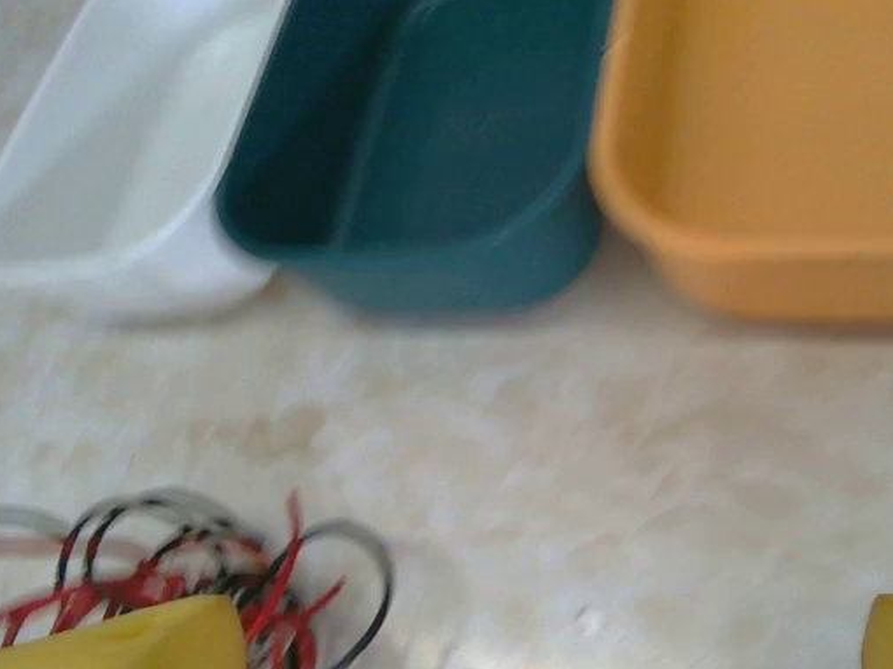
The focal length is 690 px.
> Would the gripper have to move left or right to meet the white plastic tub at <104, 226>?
Left.
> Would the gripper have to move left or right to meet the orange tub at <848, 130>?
Right.
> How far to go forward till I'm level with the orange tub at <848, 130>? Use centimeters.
Roughly 22.1 centimeters.
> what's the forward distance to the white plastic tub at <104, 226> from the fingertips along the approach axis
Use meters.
Roughly 0.322 meters.
